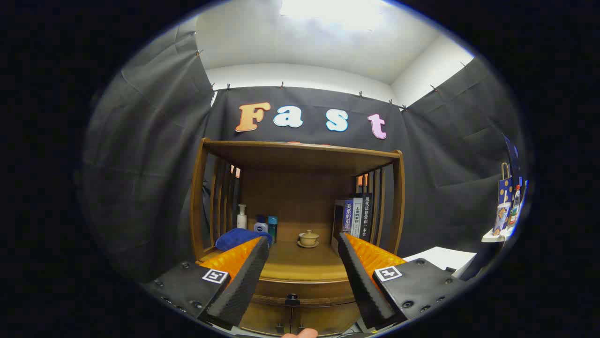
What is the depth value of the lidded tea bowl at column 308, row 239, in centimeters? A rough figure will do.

63 cm.

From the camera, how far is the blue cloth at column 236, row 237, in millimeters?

509 mm.

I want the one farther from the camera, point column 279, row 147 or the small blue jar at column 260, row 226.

The small blue jar at column 260, row 226.

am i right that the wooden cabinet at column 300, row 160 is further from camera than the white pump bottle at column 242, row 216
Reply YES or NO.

NO.

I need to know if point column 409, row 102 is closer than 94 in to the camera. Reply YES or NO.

YES.

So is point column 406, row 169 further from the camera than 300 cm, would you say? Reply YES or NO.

NO.

